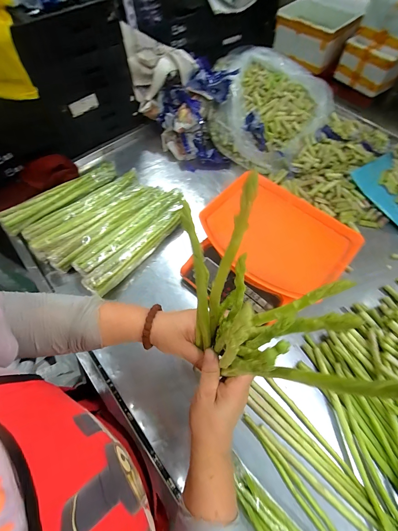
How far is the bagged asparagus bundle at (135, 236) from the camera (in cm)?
61.4
